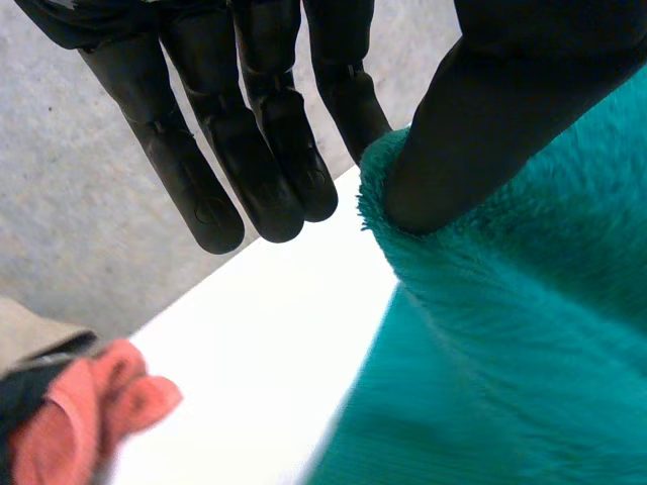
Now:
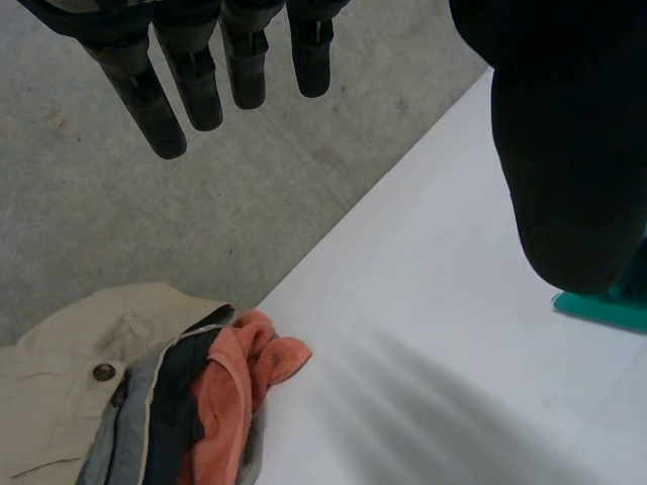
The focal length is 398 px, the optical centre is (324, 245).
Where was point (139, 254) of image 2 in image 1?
out of view
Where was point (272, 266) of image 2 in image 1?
[156, 292]
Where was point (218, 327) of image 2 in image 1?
[69, 358]
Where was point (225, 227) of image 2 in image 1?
[106, 241]
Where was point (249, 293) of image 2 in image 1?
[123, 320]
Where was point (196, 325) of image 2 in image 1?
[40, 354]
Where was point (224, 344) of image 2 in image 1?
[71, 380]
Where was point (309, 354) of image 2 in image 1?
[180, 398]
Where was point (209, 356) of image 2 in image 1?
[46, 395]
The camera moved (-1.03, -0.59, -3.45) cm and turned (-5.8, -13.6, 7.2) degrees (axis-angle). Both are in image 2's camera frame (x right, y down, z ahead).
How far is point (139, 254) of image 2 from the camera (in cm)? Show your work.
Same point in image 1: out of view, so can't triangulate
Depth by eye ~ 62.0 cm
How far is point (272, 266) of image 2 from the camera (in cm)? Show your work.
Same point in image 1: (156, 292)
Lens distortion: small
With the camera's turn undone = (156, 292) rotated by (5.8, 13.6, -7.2) degrees = (264, 263)
Parallax in x = 264 - 272 = -8 px, too small to triangulate
Depth by eye ~ 70.0 cm
